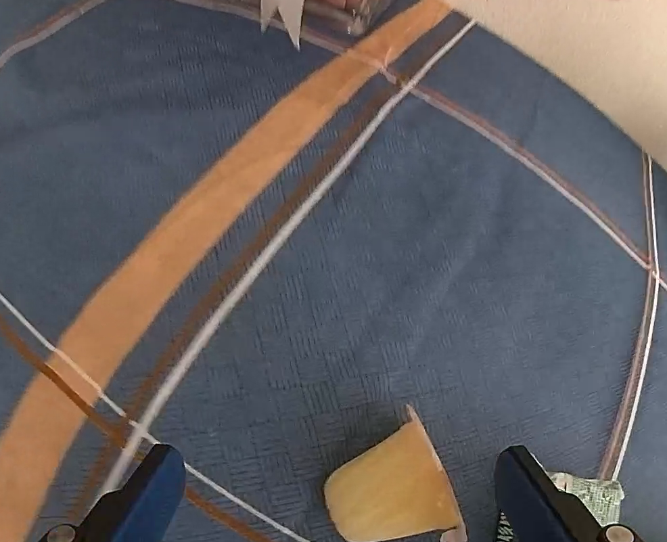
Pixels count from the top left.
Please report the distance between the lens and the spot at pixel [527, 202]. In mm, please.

Its depth is about 210mm.

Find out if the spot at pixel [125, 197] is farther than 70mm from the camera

Yes

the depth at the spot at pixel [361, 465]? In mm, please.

Its depth is about 119mm.

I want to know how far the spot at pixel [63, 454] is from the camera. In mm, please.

111mm, roughly.

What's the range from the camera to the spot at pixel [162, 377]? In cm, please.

Roughly 13.2cm from the viewpoint.

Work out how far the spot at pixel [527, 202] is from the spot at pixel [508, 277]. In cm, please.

Straight line: 5.5cm.

